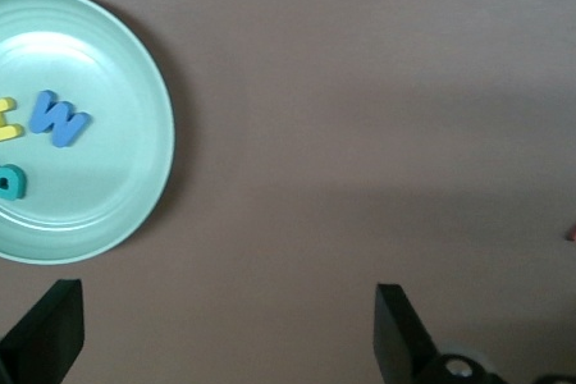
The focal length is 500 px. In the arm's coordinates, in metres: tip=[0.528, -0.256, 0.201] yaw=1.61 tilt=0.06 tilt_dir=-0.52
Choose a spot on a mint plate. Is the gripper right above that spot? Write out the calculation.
Mint plate: pixel (136, 192)
Spot straight below the gripper: (256, 165)
Offset right in the picture ≈ -0.088 m
Offset up in the picture ≈ -0.017 m
Picture right, in the arm's axes = (cos(yaw), sin(yaw)) = (cos(1.61), sin(1.61)) = (-0.039, 0.999)
Picture up, in the arm's axes = (-sin(yaw), cos(yaw)) = (-0.999, -0.039)
Move = offset right × picture right + offset up × picture up = -0.088 × (-0.039, 0.999) + (-0.017) × (-0.999, -0.039) = (0.020, -0.087) m
Goal = tip + move = (0.528, -0.256) + (0.020, -0.087) = (0.548, -0.343) m
Distance to move = √(0.020² + (-0.087)²) = 0.089 m
Lined up (within 0.02 m)? 0.089 ≥ 0.02, so no
